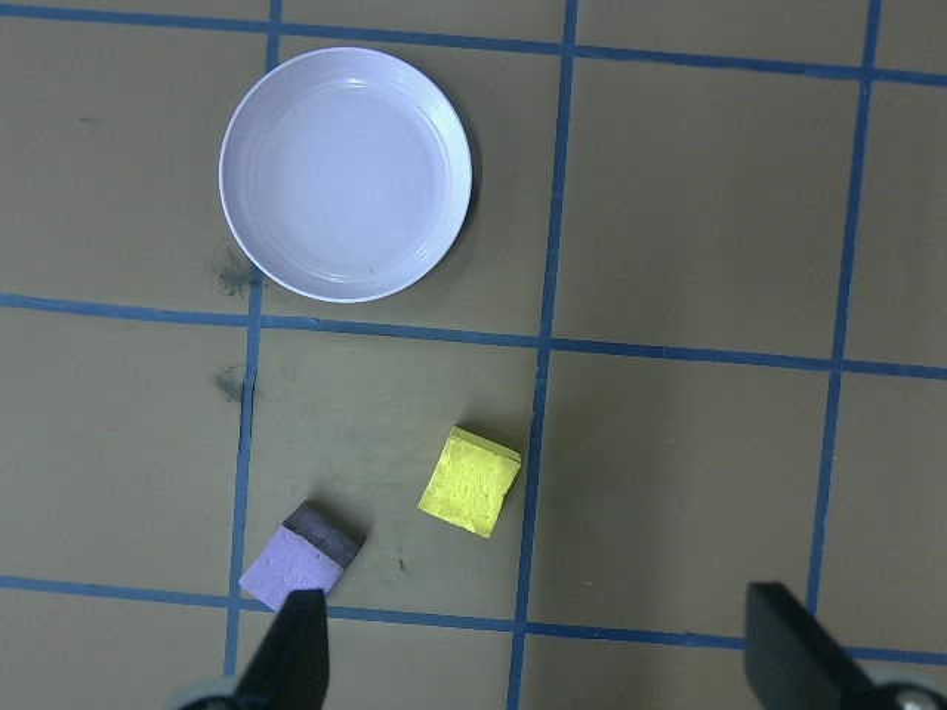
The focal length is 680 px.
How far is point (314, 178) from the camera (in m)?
0.56
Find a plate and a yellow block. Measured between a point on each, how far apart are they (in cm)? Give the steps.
Plate: pixel (345, 175), depth ≈ 55.9 cm
Yellow block: pixel (468, 482), depth ≈ 51.1 cm
Offset across the image ≈ 26.2 cm
Depth offset = 55.9 - 51.1 = 4.8 cm
Distance = √(offset across the image² + depth offset²) = √(26.2² + 4.8²) = 26.6 cm
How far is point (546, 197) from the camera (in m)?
0.56
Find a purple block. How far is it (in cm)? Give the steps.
Location: (301, 555)
Opposite edges: (269, 606), (338, 514)
Apparent size = √((338 - 269)² + (606 - 514)²) = 115 px
Actual size ≈ 9.0 cm
Distance = focal length × actual size / apparent size = 680 × 9.0 / 115 = 53.2 cm
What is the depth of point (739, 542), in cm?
56.7
